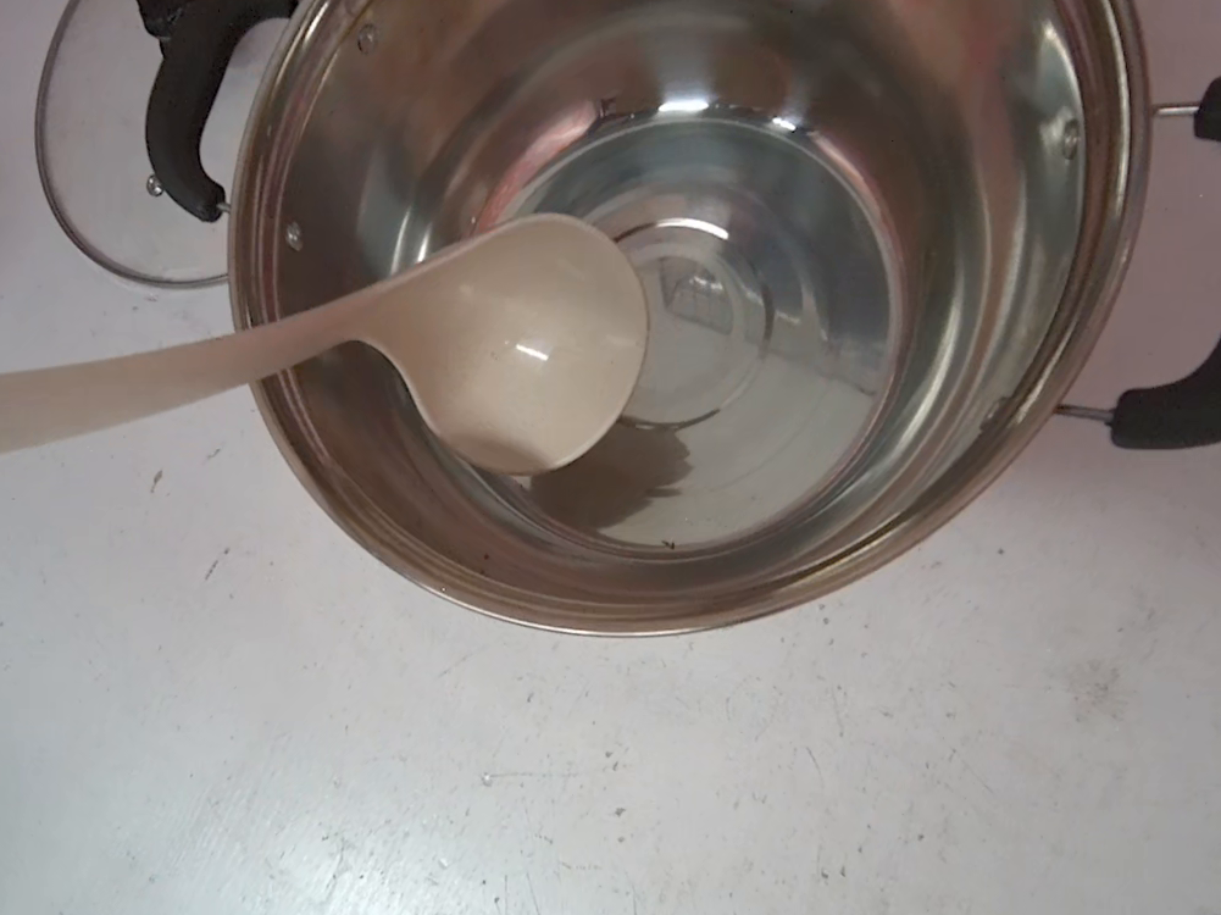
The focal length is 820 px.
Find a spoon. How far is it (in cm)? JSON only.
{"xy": [512, 325], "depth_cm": 28.4}
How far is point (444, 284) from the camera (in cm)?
27.0
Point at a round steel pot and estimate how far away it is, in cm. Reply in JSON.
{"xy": [741, 20], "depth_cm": 31.3}
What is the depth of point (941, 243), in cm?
29.1
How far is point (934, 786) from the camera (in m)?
0.29
